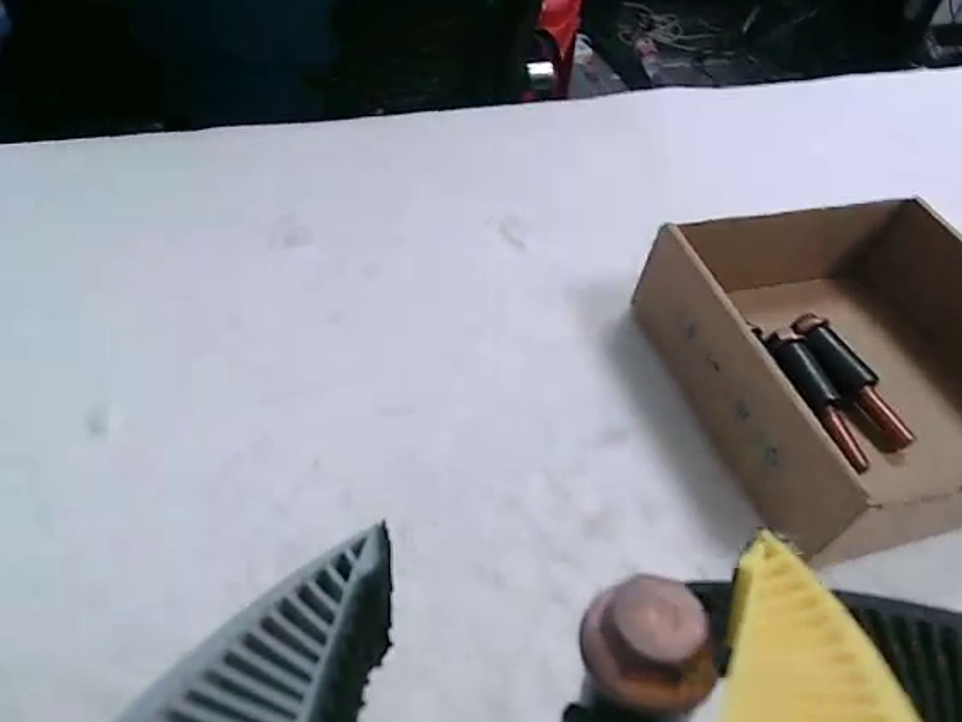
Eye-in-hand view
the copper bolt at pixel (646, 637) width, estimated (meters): 0.02
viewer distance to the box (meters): 0.41
